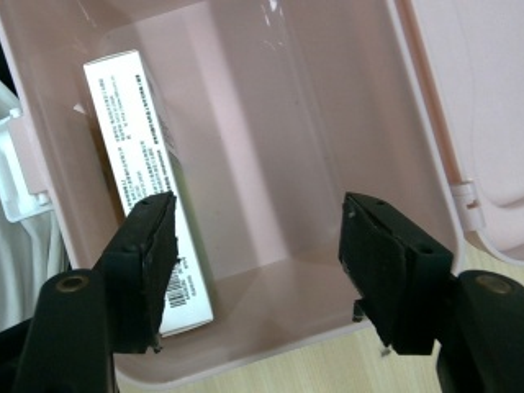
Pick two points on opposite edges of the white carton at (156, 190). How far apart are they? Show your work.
Real size ≈ 2.8 cm
Edges: (122, 200), (176, 185)
Size in pixels = sqrt((176 - 122)^2 + (200 - 185)^2) = 56 px
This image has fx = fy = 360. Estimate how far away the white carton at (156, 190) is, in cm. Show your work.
Distance = focal length * real size / size in pixels = 360 * 2.8 / 56 = 18.0 cm
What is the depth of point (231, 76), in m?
0.27
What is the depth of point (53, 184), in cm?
14.4
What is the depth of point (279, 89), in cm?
26.9
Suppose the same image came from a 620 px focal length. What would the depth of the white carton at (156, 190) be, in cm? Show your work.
Distance = focal length * real size / size in pixels = 620 * 2.8 / 56 = 31.0 cm
